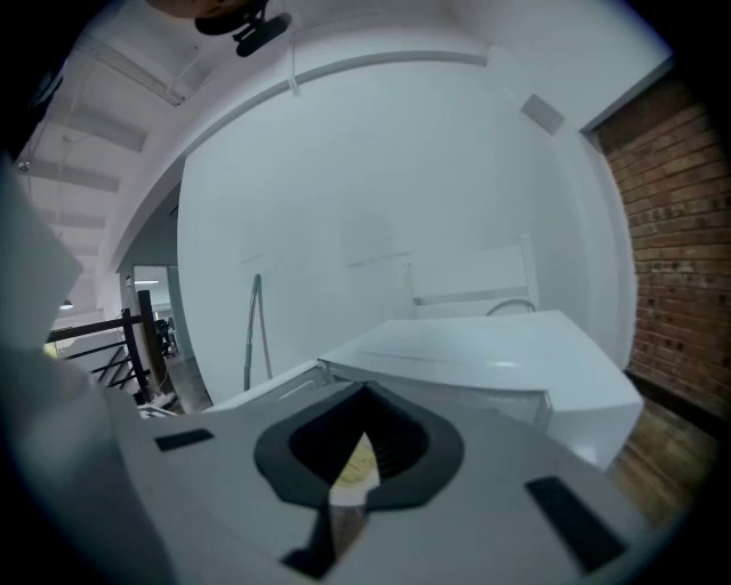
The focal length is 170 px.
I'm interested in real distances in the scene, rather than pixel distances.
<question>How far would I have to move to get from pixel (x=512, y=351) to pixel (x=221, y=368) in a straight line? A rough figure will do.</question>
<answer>1.28 m</answer>
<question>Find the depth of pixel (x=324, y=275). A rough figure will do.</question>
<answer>0.67 m</answer>
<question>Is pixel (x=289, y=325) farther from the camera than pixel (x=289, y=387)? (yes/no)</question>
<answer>Yes</answer>
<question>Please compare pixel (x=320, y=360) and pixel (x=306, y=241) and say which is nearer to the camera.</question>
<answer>Pixel (x=320, y=360)</answer>
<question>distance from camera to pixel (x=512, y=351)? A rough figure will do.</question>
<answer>0.19 m</answer>
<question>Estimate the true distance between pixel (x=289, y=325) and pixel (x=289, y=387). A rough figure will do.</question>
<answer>0.50 m</answer>
